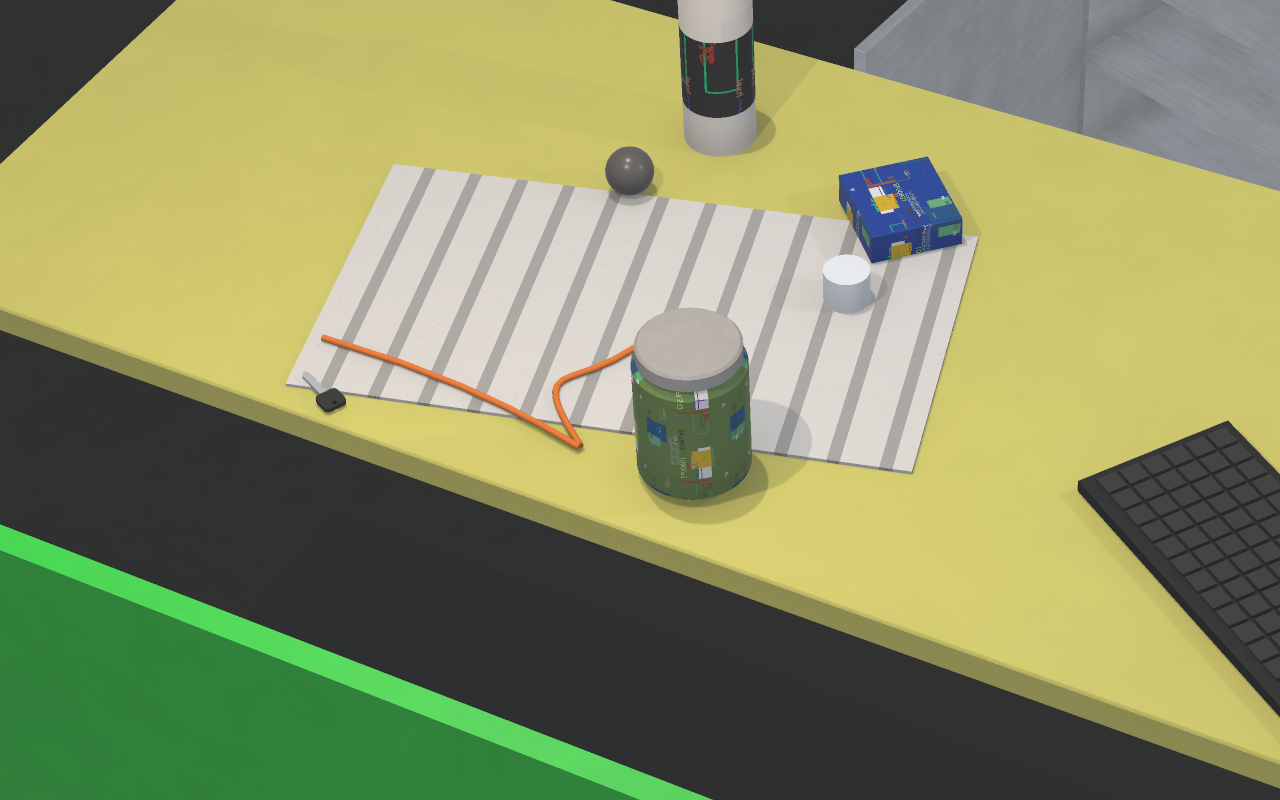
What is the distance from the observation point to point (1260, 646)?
2281 mm

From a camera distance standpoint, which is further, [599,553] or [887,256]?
[599,553]

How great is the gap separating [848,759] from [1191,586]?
1.188m

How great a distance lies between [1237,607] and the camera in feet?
7.574

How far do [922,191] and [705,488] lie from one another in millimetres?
365

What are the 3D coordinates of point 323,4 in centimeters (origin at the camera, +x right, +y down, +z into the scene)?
(-27.8, -34.7, 292.1)

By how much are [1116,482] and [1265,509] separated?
0.108m

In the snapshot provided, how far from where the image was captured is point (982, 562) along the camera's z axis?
2.376 m

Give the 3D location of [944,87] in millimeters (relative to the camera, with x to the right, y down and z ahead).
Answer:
(314, -322, 3432)

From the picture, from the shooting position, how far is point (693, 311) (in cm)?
240.3

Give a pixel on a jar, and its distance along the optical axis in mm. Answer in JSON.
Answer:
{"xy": [691, 404], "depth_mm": 2362}

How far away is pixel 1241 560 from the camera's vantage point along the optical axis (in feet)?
7.684

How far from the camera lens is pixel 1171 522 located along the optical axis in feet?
7.786

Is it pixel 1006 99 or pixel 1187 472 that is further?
pixel 1006 99

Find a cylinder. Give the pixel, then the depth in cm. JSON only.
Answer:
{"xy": [846, 284], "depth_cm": 255.9}

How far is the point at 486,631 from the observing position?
3.640 m

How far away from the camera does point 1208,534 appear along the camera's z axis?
2362 mm

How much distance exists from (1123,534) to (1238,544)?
0.082 metres

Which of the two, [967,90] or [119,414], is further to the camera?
[119,414]
